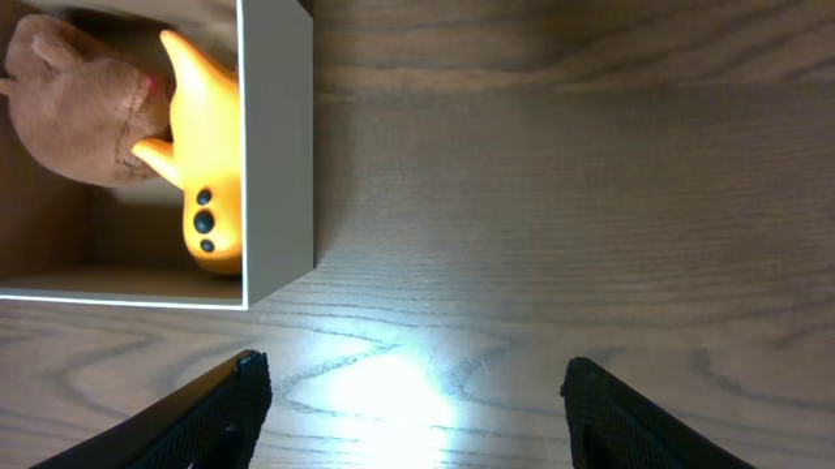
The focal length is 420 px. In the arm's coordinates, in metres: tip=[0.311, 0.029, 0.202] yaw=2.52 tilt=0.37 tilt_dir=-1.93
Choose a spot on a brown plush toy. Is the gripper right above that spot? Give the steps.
Brown plush toy: pixel (88, 98)
Spot straight below the gripper: (444, 261)
Offset right in the image ≈ -0.201 m
Offset up in the image ≈ 0.101 m
Image right, in the arm's axes = (cos(yaw), sin(yaw)) = (cos(2.52), sin(2.52)) = (-0.813, 0.582)
Image up, in the arm's axes = (-sin(yaw), cos(yaw)) = (-0.582, -0.813)
Move = offset right * image right + offset up * image up = -0.201 * (-0.813, 0.582) + 0.101 * (-0.582, -0.813) = (0.105, -0.199) m
Goal = tip + move = (0.311, 0.029) + (0.105, -0.199) = (0.416, -0.170) m
Length of the move = sqrt(0.105^2 + (-0.199)^2) = 0.225 m
Lined up (within 0.02 m)? 0.225 >= 0.02, so no
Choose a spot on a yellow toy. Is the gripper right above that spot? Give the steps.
Yellow toy: pixel (198, 163)
Spot straight below the gripper: (444, 261)
Offset right in the image ≈ -0.145 m
Offset up in the image ≈ 0.065 m
Image right, in the arm's axes = (cos(yaw), sin(yaw)) = (cos(2.52), sin(2.52)) = (-0.813, 0.582)
Image up, in the arm's axes = (-sin(yaw), cos(yaw)) = (-0.582, -0.813)
Move = offset right * image right + offset up * image up = -0.145 * (-0.813, 0.582) + 0.065 * (-0.582, -0.813) = (0.080, -0.137) m
Goal = tip + move = (0.311, 0.029) + (0.080, -0.137) = (0.391, -0.108) m
Length of the move = sqrt(0.080^2 + (-0.137)^2) = 0.159 m
Lined up (within 0.02 m)? 0.159 >= 0.02, so no
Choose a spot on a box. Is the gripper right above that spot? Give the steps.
Box: pixel (94, 252)
Spot straight below the gripper: (444, 261)
Offset right in the image ≈ -0.277 m
Offset up in the image ≈ 0.001 m
Image right, in the arm's axes = (cos(yaw), sin(yaw)) = (cos(2.52), sin(2.52)) = (-0.813, 0.582)
Image up, in the arm's axes = (-sin(yaw), cos(yaw)) = (-0.582, -0.813)
Move = offset right * image right + offset up * image up = -0.277 * (-0.813, 0.582) + 0.001 * (-0.582, -0.813) = (0.225, -0.162) m
Goal = tip + move = (0.311, 0.029) + (0.225, -0.162) = (0.536, -0.133) m
Length of the move = sqrt(0.225^2 + (-0.162)^2) = 0.277 m
Lined up (within 0.02 m)? 0.277 >= 0.02, so no
